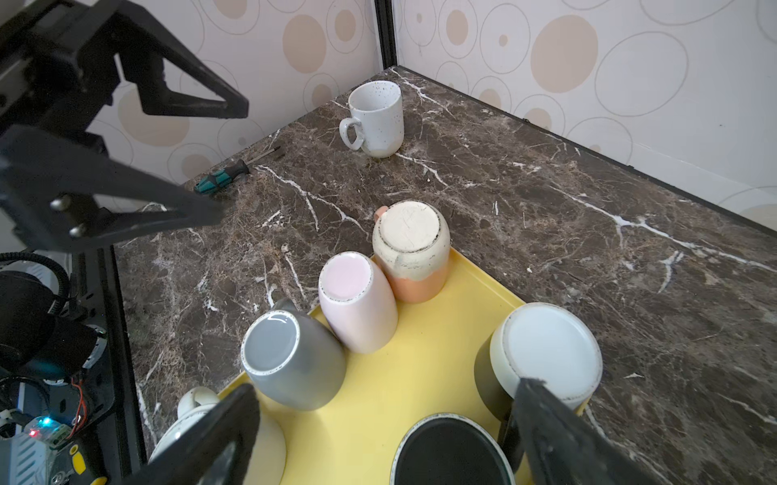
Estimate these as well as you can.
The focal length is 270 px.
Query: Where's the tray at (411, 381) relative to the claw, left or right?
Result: It's right for the tray at (411, 381).
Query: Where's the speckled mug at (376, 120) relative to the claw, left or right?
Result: It's left for the speckled mug at (376, 120).
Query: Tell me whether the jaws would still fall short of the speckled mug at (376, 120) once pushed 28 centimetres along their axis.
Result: Yes
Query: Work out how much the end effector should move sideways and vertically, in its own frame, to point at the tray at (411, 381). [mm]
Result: The gripper should go 28 millimetres right and 175 millimetres down.
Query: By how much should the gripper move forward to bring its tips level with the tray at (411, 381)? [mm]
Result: About 137 millimetres, forward only.
